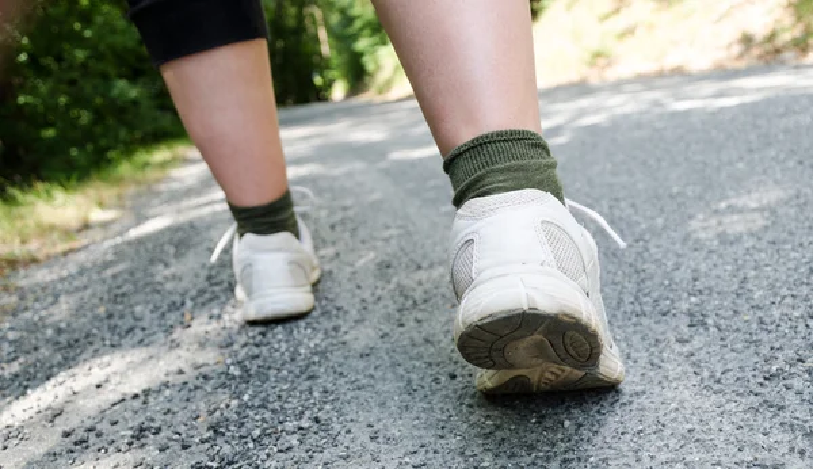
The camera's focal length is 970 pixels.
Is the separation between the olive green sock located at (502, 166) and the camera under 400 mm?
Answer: No
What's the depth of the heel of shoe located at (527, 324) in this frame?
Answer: The heel of shoe located at (527, 324) sits about 567 mm away.
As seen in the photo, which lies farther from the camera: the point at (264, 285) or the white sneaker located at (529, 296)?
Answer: Looks like the point at (264, 285).
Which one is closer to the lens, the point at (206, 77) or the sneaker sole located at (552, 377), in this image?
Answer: Pretty sure it's the sneaker sole located at (552, 377).
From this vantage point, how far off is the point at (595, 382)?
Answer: 651 mm, roughly.
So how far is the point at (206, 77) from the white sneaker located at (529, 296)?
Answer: Around 398 mm.
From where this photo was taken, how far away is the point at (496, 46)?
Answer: The camera is 625 mm from the point at (496, 46).
